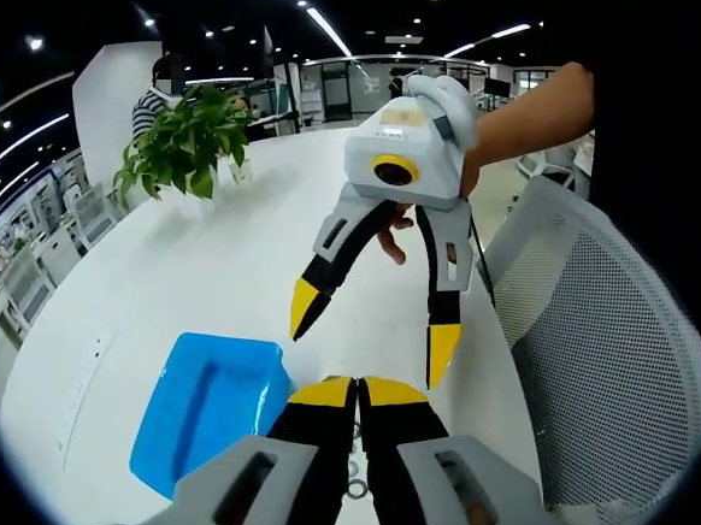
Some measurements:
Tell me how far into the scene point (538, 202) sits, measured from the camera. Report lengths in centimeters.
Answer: The camera sees point (538, 202) at a depth of 25.1 centimeters.
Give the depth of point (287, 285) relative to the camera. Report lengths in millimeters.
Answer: From the lens, point (287, 285) is about 347 millimeters away.
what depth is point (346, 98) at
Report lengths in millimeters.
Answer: The depth of point (346, 98) is 5183 millimeters.
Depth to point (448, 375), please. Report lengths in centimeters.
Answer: In this image, the depth of point (448, 375) is roughly 22.0 centimeters.
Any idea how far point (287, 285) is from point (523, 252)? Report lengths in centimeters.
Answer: The straight-line distance between point (287, 285) and point (523, 252) is 32.8 centimeters.
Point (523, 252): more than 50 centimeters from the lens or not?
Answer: No.
